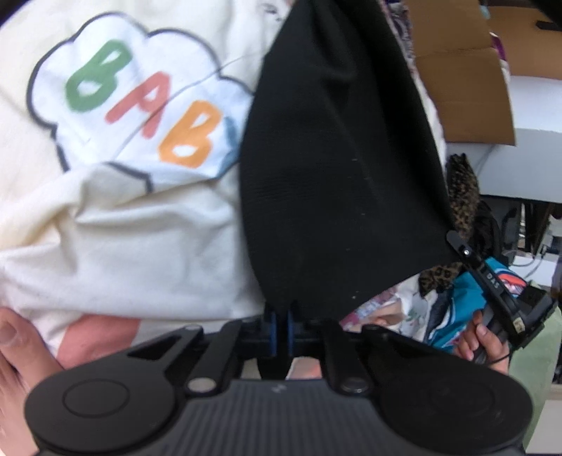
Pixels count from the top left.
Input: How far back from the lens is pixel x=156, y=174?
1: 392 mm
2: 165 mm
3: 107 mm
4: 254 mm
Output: 3: 107 mm
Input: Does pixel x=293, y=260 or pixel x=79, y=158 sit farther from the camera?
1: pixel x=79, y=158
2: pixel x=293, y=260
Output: 2: pixel x=293, y=260
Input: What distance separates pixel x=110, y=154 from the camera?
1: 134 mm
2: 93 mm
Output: 2: 93 mm
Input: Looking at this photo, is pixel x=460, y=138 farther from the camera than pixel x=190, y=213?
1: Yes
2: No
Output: 1: Yes
